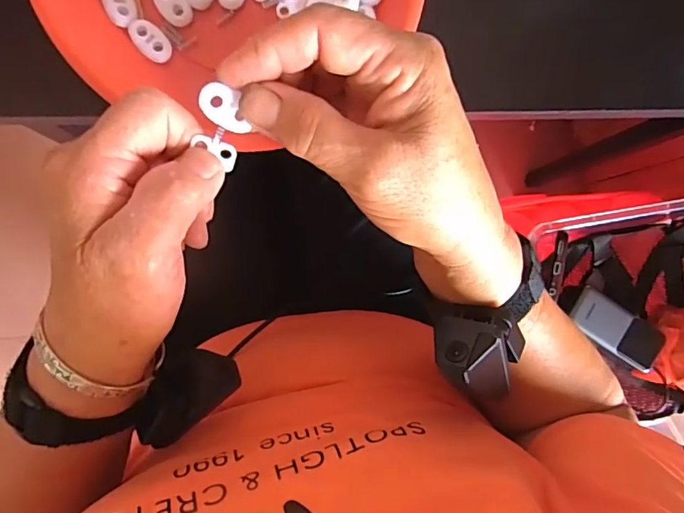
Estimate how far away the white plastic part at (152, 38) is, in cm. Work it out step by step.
Endpoints: (130, 22), (170, 59)
Real size ~ 2.9 cm
Size in pixels = sqrt((170 - 130)**2 + (59 - 22)**2) = 54 px
Focal length ~ 480 px
Depth = focal length * real size / size in pixels = 480 * 2.9 / 54 = 25.8 cm
